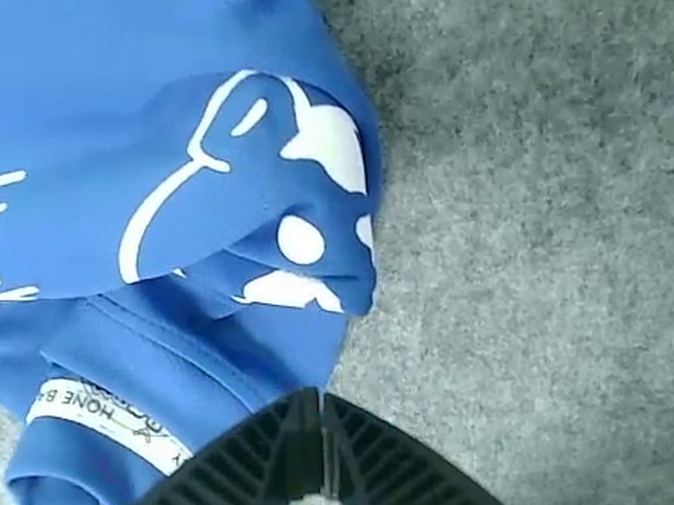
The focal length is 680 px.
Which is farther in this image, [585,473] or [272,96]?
[585,473]

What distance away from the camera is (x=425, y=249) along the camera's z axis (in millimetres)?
203

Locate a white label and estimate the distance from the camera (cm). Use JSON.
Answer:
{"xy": [105, 416], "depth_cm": 18.2}

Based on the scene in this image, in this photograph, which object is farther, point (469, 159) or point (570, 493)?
point (570, 493)

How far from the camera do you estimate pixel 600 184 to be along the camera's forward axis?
19.5cm

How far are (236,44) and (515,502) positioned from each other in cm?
16.4

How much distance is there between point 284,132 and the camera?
0.474 feet

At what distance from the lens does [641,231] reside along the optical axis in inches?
7.78

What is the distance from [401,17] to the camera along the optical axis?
19.0 cm

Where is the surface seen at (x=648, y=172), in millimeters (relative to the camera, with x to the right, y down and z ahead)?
(88, -23, 194)

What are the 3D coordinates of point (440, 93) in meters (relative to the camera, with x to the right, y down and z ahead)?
(0.029, -0.044, 0.193)

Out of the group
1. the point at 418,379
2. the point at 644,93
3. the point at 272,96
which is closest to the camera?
the point at 272,96

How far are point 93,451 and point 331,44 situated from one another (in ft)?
0.393

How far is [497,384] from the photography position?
21.1 centimetres

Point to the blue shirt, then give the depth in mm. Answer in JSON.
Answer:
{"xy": [61, 109], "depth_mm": 162}

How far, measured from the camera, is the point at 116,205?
0.487ft

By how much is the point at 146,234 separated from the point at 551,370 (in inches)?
5.12

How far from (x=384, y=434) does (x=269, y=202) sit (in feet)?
0.180

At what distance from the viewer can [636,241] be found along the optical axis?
0.650ft
